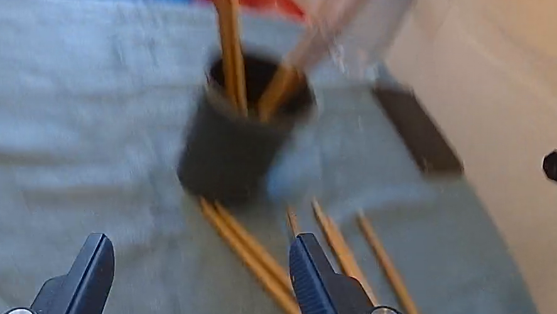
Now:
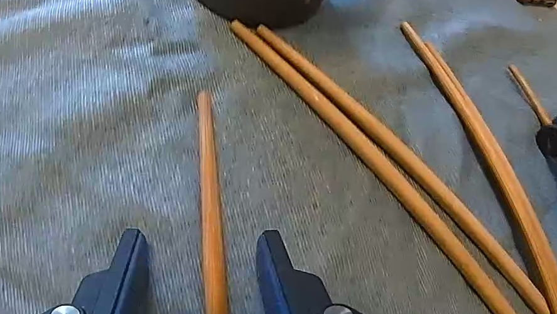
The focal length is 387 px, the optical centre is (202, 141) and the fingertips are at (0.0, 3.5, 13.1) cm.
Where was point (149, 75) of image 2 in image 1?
[151, 229]
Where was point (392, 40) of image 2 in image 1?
[305, 219]
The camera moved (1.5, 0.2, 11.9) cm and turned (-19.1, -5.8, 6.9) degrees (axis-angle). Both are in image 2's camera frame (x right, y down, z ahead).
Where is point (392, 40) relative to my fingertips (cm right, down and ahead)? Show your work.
Same point in image 1: (305, 219)
Lens distortion: too large to triangulate
Depth ≈ 18.6 cm
Right of the camera ≈ 10.3 cm
Down from the camera ≈ -5.4 cm
From the fingertips = (right, down, depth) − fingertips = (10.3, -5.4, 18.6) − (0.0, 3.5, 13.1) = (10.3, -8.9, 5.5) cm
Is that point where the fingertips would close? no
